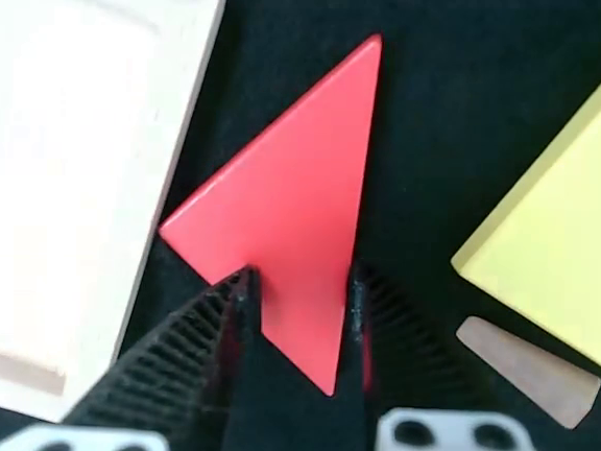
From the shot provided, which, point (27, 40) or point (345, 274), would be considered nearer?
point (27, 40)

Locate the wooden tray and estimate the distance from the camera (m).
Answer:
[163, 132], 0.109 m

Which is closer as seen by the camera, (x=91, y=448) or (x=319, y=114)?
(x=91, y=448)

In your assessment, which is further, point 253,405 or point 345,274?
point 253,405

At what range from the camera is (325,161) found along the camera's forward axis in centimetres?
11.0

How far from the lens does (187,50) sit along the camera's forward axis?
10.2 centimetres

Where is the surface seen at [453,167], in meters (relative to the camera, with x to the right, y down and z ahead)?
(0.037, -0.014, 0.116)

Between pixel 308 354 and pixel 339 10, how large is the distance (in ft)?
0.290

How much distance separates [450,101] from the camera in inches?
4.31

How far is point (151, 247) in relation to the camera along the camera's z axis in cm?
12.3

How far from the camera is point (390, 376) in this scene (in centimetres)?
9.0

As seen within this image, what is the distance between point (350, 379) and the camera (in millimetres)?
140

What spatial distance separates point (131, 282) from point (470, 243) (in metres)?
0.087

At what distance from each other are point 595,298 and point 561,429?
2.11 inches

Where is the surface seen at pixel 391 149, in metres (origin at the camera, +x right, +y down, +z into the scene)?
(0.022, -0.018, 0.114)

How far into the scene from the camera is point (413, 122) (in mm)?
111

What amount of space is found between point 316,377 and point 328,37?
3.58 inches

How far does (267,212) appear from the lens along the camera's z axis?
0.379ft

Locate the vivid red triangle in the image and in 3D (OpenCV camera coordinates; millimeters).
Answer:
[288, 206], at (-3, -5, 115)
